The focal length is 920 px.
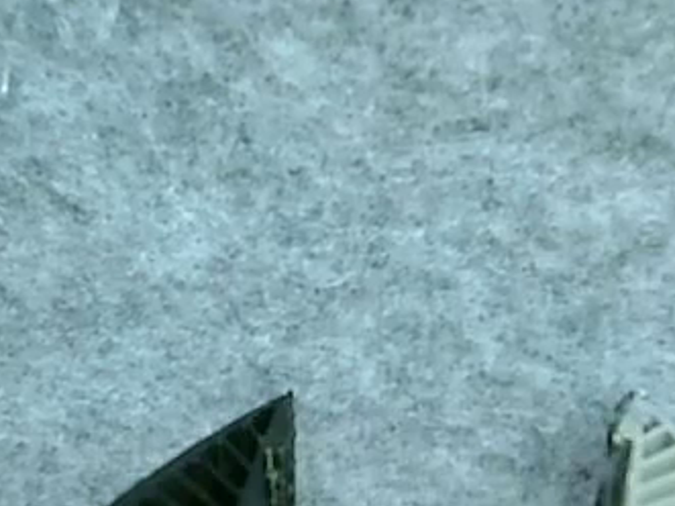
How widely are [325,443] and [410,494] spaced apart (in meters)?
0.015

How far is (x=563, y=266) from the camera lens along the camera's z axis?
121 millimetres

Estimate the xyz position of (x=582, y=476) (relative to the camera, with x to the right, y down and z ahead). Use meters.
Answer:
(0.035, 0.032, 0.131)

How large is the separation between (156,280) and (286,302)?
18 mm

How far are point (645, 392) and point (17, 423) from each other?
0.088m

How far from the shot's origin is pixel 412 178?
0.386 feet

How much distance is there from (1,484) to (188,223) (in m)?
0.050

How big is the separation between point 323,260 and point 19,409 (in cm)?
4.9

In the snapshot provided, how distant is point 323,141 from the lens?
0.116 meters

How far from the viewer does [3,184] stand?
119 mm

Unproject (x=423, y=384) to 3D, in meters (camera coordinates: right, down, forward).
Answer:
(0.012, 0.018, 0.127)

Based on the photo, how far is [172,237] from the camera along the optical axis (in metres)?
0.121

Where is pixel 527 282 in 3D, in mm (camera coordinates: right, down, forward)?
(25, 4, 122)

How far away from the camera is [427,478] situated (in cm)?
13.2

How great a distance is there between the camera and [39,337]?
0.126 meters

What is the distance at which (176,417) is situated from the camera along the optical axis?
12.9cm

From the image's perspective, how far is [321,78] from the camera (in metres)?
0.114

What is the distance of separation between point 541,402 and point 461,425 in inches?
0.45
